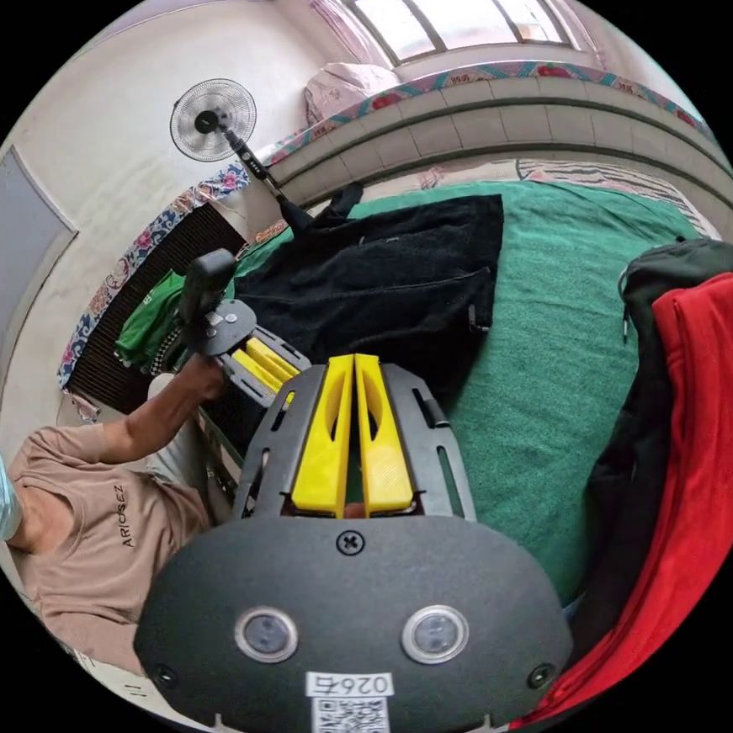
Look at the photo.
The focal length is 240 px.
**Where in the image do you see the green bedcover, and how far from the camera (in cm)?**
[541, 340], 29 cm

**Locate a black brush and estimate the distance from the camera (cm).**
no black brush in this image

